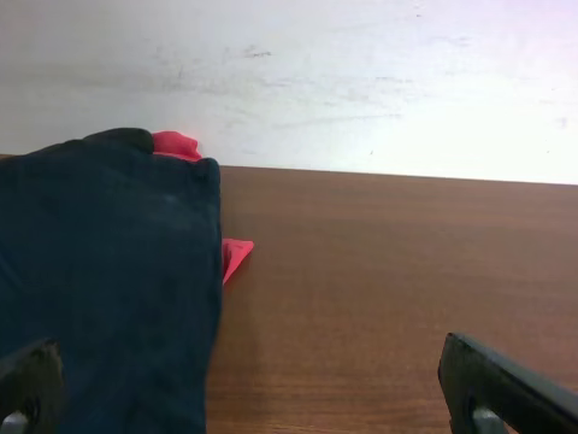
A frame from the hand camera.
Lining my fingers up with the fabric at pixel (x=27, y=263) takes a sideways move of 17.7 centimeters to the left.
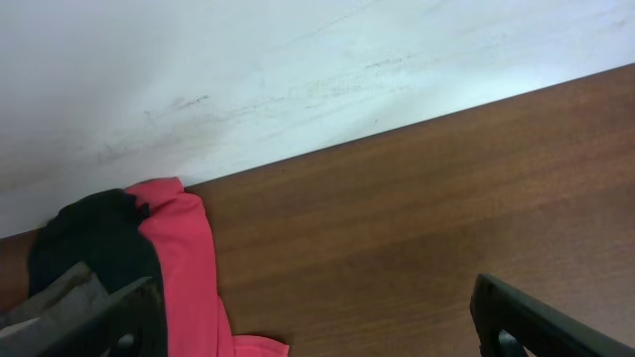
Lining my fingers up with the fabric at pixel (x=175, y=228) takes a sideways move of 19.0 centimeters to the left.
